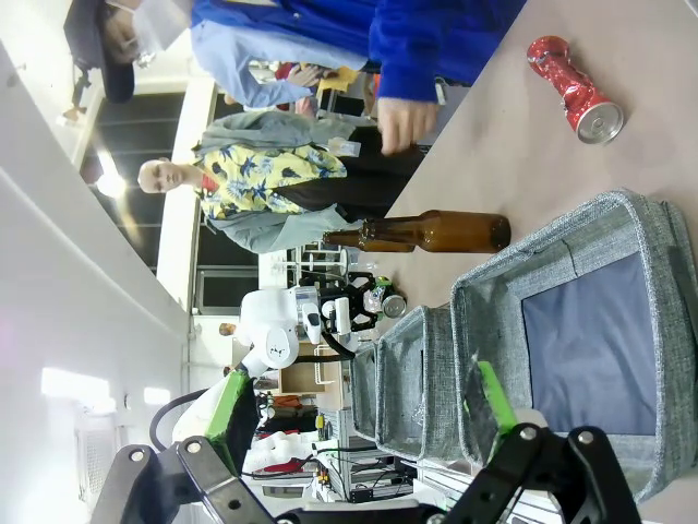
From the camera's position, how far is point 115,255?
3.071 meters

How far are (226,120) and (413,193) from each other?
95.3 cm

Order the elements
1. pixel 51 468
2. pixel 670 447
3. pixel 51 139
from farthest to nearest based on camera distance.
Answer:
pixel 51 139
pixel 51 468
pixel 670 447

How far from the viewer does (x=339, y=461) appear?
2.138 metres

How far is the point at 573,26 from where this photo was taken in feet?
1.075

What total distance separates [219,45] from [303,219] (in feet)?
2.388

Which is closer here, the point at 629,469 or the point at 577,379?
the point at 629,469

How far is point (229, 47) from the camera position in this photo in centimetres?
105.5

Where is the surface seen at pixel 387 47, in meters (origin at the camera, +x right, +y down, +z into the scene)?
(0.054, -0.316, 0.499)

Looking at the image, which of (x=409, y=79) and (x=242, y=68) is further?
(x=242, y=68)

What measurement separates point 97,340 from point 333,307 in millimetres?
2692

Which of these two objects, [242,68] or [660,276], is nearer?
[660,276]

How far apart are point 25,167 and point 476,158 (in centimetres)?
237.7

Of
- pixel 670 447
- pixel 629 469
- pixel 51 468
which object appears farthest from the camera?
pixel 51 468

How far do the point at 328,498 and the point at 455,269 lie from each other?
2.183 metres

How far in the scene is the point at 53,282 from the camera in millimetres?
2046

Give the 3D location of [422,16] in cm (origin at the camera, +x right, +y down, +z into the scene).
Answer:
(10.3, -35.7, 47.2)

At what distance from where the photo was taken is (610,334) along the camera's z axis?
0.310 metres

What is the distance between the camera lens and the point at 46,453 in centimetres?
164.7

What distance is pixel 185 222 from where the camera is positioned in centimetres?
528.3

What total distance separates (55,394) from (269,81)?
87.14 inches

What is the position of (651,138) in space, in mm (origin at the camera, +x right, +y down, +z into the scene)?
(262, -114, 257)

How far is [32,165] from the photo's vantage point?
1745 millimetres
